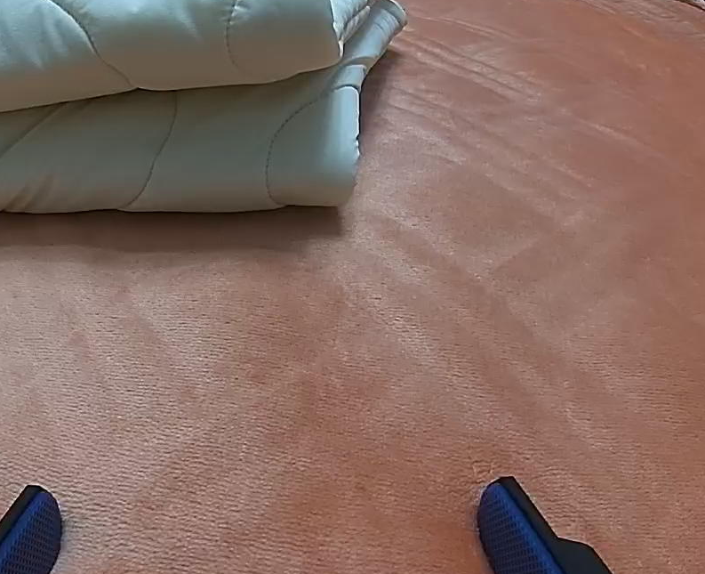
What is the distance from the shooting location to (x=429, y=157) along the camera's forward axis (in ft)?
0.76

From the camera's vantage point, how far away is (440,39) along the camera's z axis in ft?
1.27

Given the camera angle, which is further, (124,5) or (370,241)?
(370,241)

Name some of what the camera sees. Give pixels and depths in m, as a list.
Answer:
- orange cover [533,278]: 0.174 m

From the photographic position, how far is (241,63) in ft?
0.48

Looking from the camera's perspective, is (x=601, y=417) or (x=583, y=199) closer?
(x=601, y=417)

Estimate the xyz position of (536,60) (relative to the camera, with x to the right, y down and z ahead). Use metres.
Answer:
(0.139, -0.167, 0.368)

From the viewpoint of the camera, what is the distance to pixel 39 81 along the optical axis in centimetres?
14.1

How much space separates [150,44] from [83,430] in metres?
0.10

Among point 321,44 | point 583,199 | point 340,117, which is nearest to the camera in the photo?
point 321,44

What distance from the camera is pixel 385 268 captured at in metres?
0.17

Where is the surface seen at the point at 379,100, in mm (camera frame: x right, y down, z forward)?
(16, -98, 279)

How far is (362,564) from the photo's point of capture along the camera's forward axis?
10.1 cm

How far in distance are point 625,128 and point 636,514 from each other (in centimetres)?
24.5

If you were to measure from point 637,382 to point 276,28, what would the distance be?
0.14m

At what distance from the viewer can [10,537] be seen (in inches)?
3.05

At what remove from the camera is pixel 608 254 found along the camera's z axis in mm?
188

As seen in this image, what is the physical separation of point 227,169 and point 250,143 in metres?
0.01
